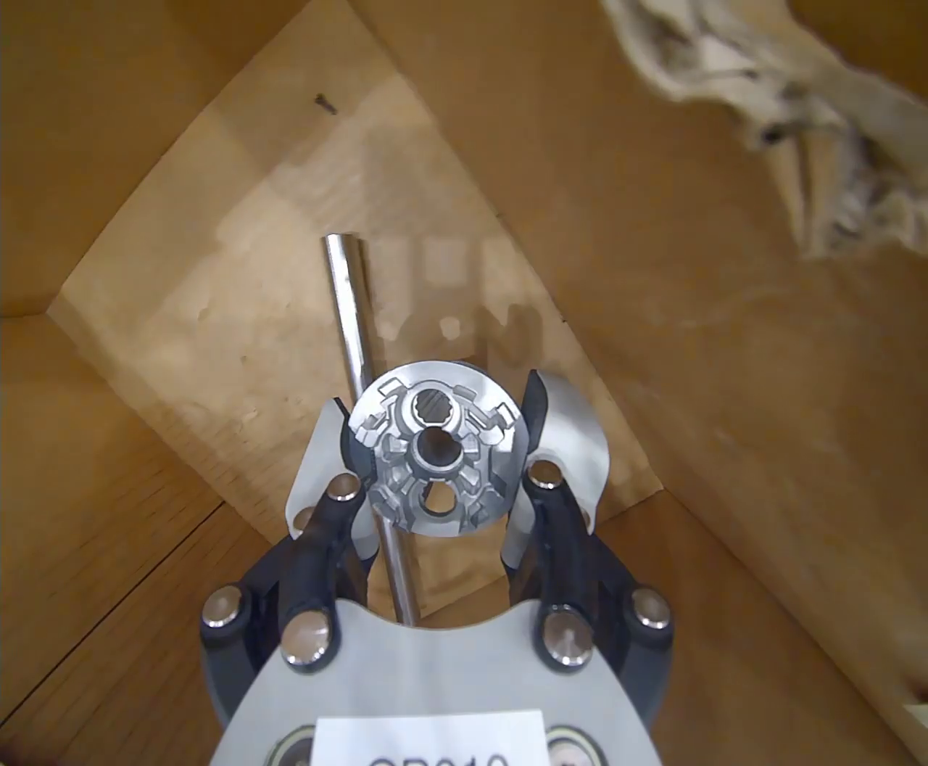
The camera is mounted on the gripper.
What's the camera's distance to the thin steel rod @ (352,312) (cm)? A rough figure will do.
Maybe 16 centimeters.

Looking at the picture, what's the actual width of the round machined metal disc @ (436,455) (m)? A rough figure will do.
0.05 meters

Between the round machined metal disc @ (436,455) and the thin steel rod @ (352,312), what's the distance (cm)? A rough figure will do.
They're about 9 centimeters apart.

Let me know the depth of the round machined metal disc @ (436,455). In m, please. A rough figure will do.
Looks like 0.10 meters.

